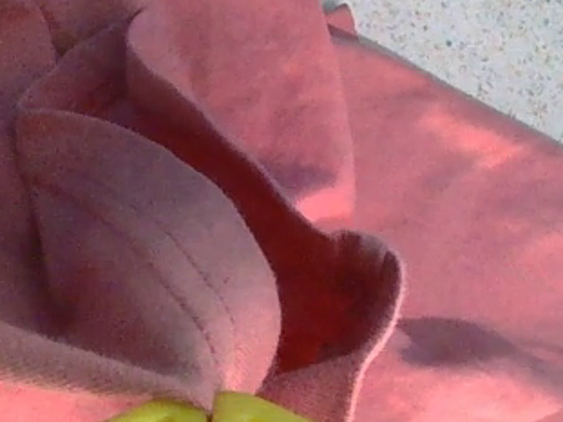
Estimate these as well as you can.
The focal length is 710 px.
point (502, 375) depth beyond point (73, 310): 16.8 centimeters
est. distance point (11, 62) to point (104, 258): 8.4 centimeters
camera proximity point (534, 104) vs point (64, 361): Point (64, 361)
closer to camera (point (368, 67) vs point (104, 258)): Point (104, 258)
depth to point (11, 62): 18.8 centimeters
